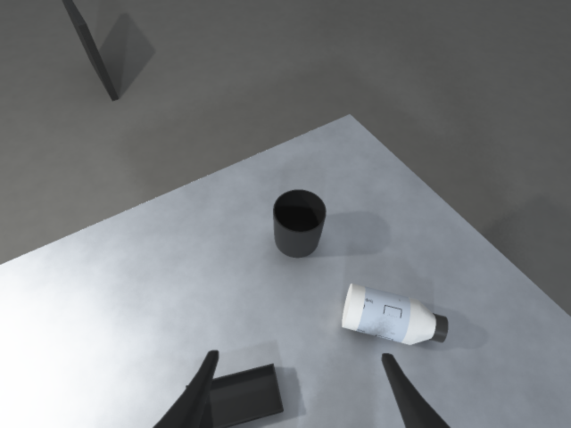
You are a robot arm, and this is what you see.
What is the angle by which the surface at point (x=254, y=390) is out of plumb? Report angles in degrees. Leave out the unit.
90

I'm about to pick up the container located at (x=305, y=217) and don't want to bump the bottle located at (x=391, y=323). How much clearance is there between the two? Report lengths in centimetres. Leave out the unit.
6.9

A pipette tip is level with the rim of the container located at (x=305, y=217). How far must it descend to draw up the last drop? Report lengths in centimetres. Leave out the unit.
6.4

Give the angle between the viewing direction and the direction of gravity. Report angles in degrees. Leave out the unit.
34

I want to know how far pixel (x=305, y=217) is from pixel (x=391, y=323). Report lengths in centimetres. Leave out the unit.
18.3

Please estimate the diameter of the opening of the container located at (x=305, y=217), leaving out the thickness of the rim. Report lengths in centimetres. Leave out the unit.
6.2

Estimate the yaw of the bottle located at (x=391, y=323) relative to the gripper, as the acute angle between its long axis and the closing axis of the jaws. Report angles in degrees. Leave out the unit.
13

